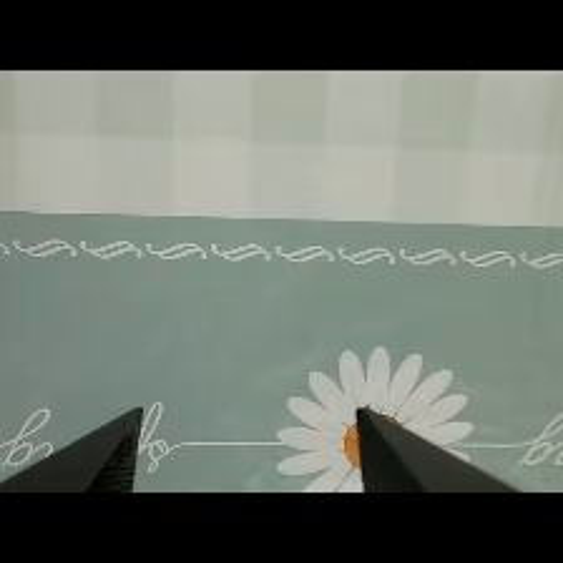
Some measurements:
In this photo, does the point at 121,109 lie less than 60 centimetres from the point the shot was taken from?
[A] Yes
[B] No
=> A
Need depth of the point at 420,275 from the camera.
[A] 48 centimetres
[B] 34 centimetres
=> B
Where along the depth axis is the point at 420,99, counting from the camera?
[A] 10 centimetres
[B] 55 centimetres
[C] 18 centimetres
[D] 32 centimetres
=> D
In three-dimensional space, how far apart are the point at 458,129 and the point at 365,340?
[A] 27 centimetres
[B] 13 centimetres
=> B
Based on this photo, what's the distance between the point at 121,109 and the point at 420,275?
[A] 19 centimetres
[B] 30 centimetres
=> A
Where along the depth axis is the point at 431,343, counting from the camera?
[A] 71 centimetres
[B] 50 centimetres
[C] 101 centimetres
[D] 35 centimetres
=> D
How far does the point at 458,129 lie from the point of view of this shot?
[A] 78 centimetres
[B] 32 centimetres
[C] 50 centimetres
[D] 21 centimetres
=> B
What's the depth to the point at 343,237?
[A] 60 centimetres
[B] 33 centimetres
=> B
